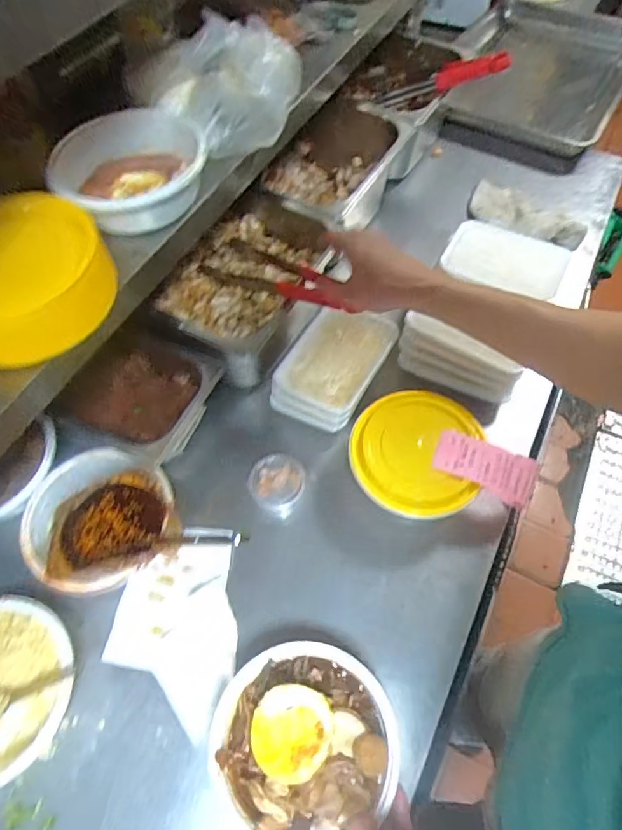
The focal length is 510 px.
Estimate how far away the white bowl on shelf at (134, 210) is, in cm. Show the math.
Edge pixels: (45, 171), (202, 171)
Physical size: about 18.2 cm
Size in the image = 202 - 45 = 157 px
Depth = focal length * physical size / size in the image = 510 * 18.2 / 157 = 59.1 cm
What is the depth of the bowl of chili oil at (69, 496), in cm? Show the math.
Edge pixels: (20, 521), (168, 521)
Physical size: about 17.2 cm
Size in the image = 168 - 20 = 148 px
Depth = focal length * physical size / size in the image = 510 * 17.2 / 148 = 59.3 cm
